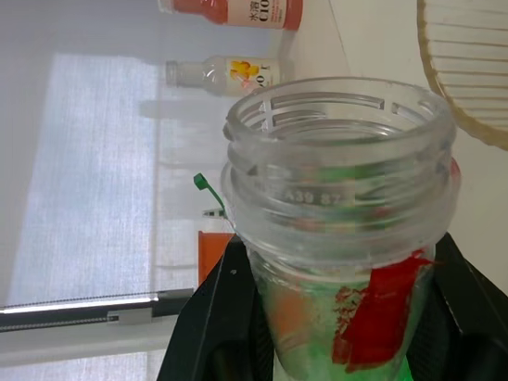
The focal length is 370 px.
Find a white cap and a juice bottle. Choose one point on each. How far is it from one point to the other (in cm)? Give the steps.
White cap: pixel (181, 73), depth ≈ 54.3 cm
Juice bottle: pixel (241, 2), depth ≈ 49.8 cm
Offset in the image plane ≈ 12.8 cm
Depth offset = 54.3 - 49.8 = 4.5 cm
Distance = sqrt(offset in the image plane^2 + depth offset^2) = sqrt(12.8^2 + 4.5^2) = 13.6 cm
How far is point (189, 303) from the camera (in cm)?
6.5
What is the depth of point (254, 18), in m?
0.510
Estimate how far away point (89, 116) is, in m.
0.821
